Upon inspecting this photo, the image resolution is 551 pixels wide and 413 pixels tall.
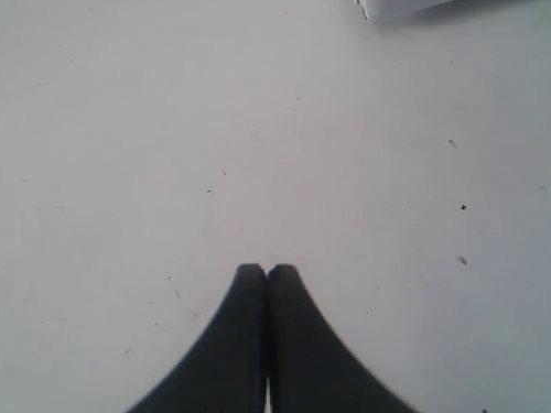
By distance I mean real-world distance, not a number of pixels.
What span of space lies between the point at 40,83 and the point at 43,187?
5.74 inches

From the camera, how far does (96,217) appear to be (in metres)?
0.357

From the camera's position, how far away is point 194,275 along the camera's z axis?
305 mm

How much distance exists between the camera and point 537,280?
258 millimetres

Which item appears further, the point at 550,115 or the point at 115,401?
the point at 550,115

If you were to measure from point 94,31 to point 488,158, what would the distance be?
1.299ft

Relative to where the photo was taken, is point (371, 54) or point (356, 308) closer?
point (356, 308)

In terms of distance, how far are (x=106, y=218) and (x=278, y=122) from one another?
134mm

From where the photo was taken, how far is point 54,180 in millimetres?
395

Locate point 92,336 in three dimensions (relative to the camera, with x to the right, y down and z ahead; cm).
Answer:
(-9.7, 6.8, 29.2)

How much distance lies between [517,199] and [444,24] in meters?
0.178

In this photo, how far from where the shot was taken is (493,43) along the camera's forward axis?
0.383 meters

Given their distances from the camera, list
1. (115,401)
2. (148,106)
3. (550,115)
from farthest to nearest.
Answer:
(148,106) > (550,115) > (115,401)

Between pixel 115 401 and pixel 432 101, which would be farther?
pixel 432 101

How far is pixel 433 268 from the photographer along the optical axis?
0.274 meters

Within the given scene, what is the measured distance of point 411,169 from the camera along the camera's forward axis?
0.323m

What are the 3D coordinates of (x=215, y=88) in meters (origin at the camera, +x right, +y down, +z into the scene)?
(-0.048, -0.093, 0.422)

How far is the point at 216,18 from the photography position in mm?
489

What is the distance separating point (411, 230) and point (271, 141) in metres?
0.120

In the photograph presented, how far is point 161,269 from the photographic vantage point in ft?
1.028

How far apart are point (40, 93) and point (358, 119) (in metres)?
0.293

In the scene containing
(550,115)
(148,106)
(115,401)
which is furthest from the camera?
(148,106)

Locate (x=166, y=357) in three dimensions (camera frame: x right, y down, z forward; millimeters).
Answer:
(-53, 73, 273)
